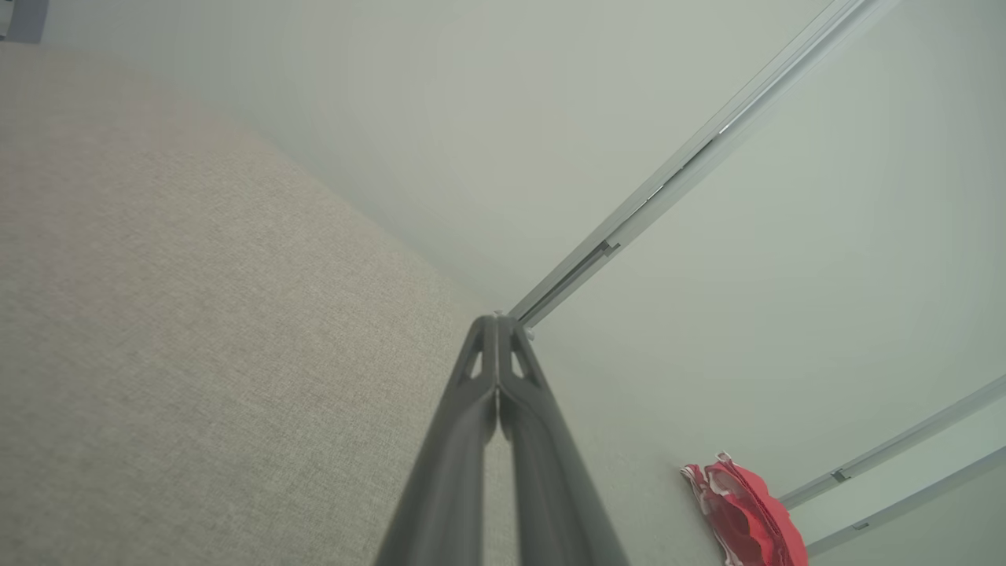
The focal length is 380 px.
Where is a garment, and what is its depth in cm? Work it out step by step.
Position in the image: (743, 515)
Endpoints: (713, 531), (778, 500)
Apparent span = √((778 - 713)² + (531 - 500)²) = 72 px
Actual span ≈ 8.5 cm
Depth = focal length × actual span / apparent span = 380 × 8.5 / 72 = 44.9 cm
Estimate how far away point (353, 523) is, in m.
0.182
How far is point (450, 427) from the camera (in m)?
0.071
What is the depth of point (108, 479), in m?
0.131
